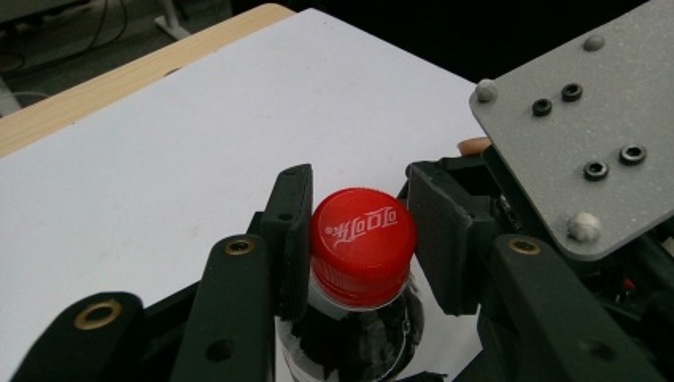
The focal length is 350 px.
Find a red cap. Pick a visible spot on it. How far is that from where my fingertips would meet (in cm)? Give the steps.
Where the fingertips would meet: pixel (367, 197), depth ~ 11.2 cm
Red cap: pixel (363, 233), depth ~ 9.5 cm
Ahead = object depth - fingertip depth = 9.5 - 11.2 = -1.7 cm
Right of the fingertips ~ -0.3 cm
Down from the fingertips ~ 1.0 cm
Straight-line distance = sqrt(ahead**2 + right**2 + down**2) = sqrt((-1.7)**2 + (-0.3)**2 + 1.0**2) = 2.0 cm
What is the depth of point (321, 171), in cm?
36.1
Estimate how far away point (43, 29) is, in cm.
146.5
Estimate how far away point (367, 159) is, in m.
0.373
